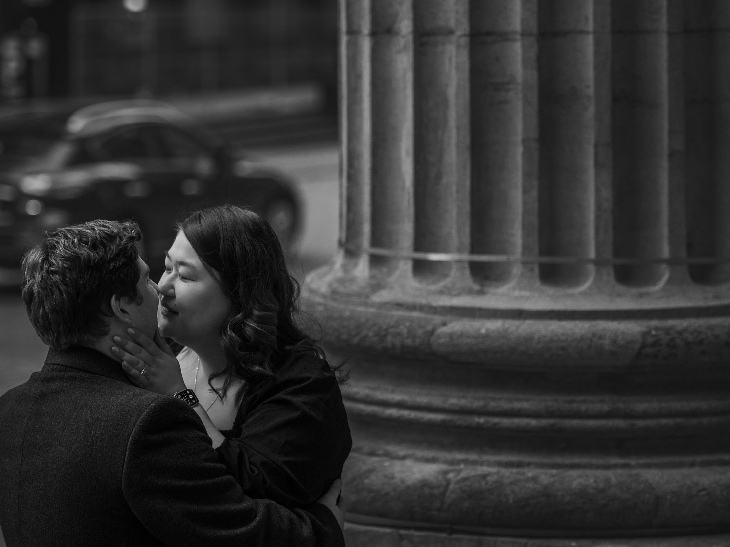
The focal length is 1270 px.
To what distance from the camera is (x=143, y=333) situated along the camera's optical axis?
2.45m

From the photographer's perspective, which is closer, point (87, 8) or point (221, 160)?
point (221, 160)

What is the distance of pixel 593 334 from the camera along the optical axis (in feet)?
11.4

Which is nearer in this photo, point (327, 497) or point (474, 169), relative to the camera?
point (327, 497)

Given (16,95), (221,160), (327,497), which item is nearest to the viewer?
(327,497)

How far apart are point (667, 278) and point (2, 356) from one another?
7.15 meters

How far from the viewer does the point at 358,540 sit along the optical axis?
3.65m

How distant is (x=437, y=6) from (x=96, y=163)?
9.12 meters

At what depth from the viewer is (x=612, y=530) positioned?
3453 mm

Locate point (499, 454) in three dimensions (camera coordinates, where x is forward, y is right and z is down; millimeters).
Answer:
(3584, 378, 509)

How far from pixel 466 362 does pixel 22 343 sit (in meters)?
7.34

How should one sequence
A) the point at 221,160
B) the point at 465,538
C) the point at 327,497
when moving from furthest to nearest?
the point at 221,160 → the point at 465,538 → the point at 327,497

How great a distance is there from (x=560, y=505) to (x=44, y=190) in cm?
914

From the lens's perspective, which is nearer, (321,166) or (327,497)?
(327,497)

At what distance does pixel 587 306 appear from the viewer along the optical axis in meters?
3.54

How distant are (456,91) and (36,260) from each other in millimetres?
1644

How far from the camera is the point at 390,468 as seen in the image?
143 inches

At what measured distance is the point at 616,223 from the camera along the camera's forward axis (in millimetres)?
3634

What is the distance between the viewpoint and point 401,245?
3.83 metres

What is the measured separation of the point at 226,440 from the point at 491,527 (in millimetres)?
1227

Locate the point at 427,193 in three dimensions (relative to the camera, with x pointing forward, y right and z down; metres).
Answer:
(3.75, 0.18, -0.23)

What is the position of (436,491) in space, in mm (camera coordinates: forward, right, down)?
(3535, 198, 605)

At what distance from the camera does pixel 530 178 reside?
3634mm
